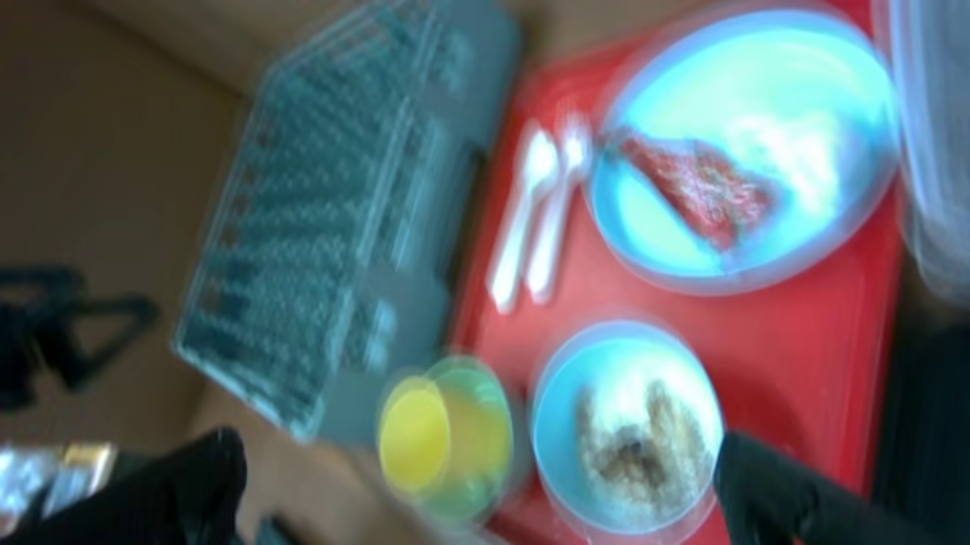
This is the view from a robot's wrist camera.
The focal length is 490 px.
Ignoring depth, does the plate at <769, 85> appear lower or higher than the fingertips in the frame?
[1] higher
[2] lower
[1] higher
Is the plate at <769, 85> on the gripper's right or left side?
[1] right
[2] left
[1] right
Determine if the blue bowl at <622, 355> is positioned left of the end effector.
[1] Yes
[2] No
[2] No
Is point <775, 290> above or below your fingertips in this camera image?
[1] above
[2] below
[1] above
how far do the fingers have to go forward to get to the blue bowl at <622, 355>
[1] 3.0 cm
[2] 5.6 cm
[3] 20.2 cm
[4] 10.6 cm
[3] 20.2 cm
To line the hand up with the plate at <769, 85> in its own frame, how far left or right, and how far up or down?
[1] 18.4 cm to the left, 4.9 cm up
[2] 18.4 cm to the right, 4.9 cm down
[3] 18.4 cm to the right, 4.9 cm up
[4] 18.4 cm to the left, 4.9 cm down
[3] 18.4 cm to the right, 4.9 cm up
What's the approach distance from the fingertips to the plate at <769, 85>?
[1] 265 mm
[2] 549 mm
[1] 265 mm
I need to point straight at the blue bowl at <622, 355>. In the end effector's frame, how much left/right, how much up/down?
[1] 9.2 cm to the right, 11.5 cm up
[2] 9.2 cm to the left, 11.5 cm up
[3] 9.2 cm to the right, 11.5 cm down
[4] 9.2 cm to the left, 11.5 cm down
[3] 9.2 cm to the right, 11.5 cm down
